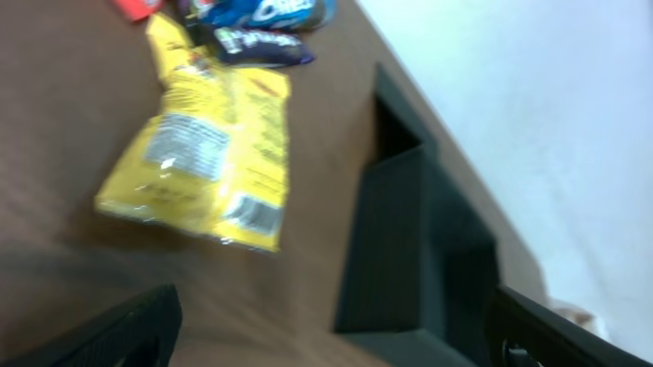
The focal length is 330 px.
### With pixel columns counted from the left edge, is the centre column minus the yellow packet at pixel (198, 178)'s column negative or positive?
positive

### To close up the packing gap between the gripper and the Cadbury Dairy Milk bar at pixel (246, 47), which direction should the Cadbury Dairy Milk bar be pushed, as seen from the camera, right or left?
right

